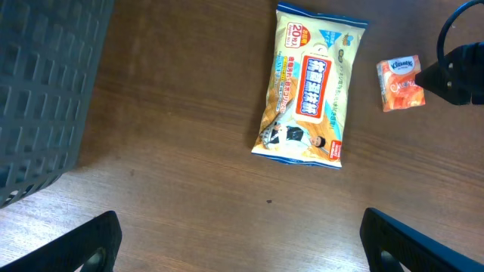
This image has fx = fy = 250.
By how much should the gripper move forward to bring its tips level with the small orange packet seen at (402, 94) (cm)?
About 28.0 centimetres.
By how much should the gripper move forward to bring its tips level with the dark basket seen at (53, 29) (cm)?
About 19.6 centimetres.
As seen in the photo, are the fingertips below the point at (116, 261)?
No.
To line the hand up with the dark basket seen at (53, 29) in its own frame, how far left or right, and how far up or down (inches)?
It's 7.5 inches left and 2.4 inches up in the gripper's frame.
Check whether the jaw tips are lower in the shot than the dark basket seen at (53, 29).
Yes.
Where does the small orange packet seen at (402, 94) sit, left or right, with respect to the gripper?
right
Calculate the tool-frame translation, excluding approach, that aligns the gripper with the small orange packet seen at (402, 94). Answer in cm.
Shift 23.6 centimetres right and 2.9 centimetres down.
